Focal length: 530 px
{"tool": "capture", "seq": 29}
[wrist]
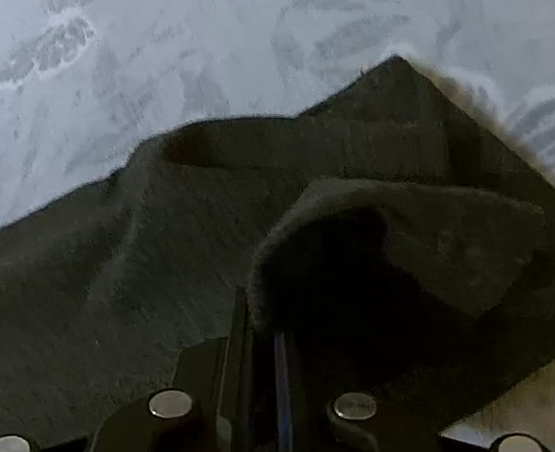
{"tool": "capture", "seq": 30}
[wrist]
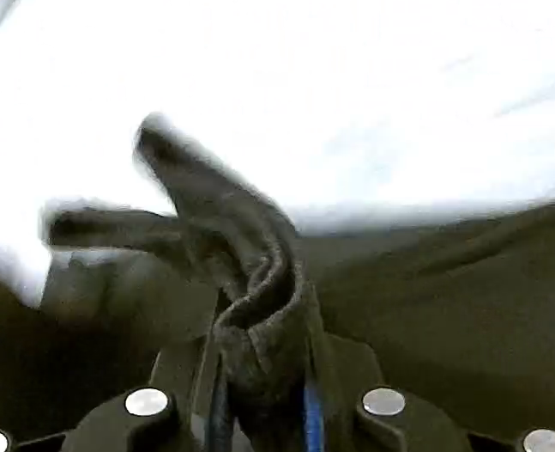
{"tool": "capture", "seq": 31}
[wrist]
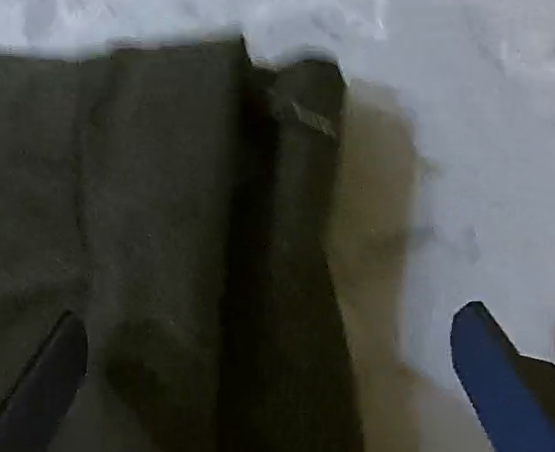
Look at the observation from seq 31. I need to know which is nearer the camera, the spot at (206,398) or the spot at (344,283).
the spot at (206,398)

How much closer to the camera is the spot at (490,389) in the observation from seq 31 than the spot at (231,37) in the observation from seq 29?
122 mm

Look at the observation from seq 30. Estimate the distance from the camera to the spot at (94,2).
753 mm

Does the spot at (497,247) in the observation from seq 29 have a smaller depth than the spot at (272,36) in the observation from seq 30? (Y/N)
Y

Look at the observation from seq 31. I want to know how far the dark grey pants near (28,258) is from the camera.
164 mm

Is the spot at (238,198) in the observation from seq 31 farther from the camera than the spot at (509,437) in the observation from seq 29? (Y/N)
Y

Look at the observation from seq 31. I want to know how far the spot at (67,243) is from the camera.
164 mm

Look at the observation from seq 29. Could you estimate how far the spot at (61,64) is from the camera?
256 mm

